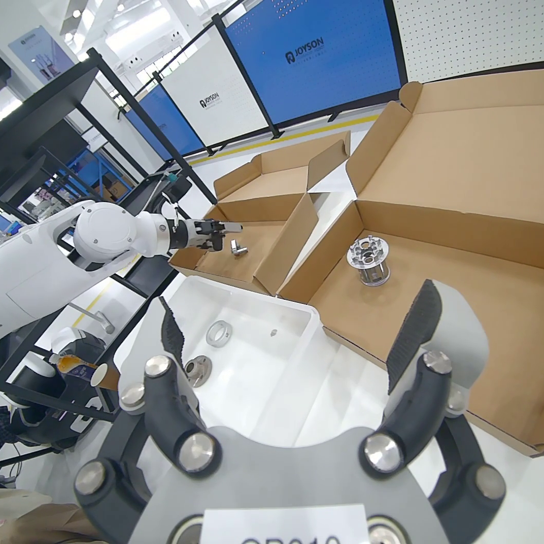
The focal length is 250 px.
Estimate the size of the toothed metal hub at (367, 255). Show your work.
Actual size ~ 7.4 cm
Edges: (367, 236), (369, 286)
Size in pixels = sqrt((369 - 367)**2 + (286 - 236)**2) = 50 px
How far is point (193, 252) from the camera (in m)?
0.638
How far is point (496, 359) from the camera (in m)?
0.245
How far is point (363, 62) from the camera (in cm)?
147.7
